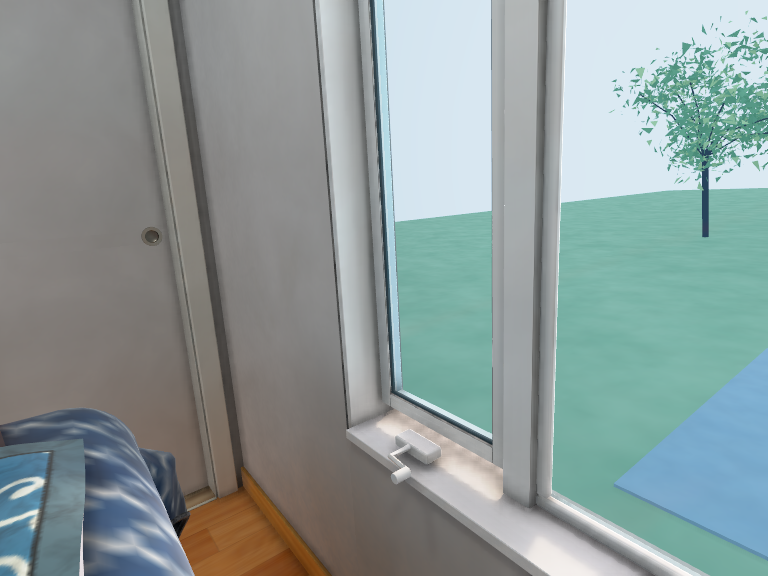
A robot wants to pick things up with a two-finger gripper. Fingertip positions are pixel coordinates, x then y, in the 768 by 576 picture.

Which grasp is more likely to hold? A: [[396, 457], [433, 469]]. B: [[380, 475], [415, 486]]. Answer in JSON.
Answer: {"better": "A", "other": "off_balance"}

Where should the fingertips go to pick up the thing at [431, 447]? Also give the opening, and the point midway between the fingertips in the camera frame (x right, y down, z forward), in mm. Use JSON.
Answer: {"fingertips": [[386, 445], [413, 463]], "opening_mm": 80, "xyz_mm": [28, 309, 831]}

